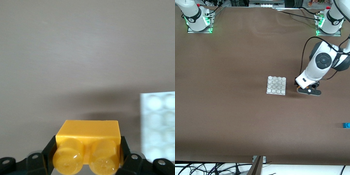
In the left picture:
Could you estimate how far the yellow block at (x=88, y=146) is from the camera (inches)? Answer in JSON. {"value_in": 5.1}
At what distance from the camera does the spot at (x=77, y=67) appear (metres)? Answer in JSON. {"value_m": 0.251}
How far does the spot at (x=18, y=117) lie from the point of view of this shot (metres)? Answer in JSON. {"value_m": 0.267}
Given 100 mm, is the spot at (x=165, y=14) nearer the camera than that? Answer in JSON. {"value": false}
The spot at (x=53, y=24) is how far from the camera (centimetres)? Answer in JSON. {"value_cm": 24.5}
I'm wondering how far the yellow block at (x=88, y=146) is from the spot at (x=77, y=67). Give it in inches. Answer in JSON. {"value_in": 6.0}
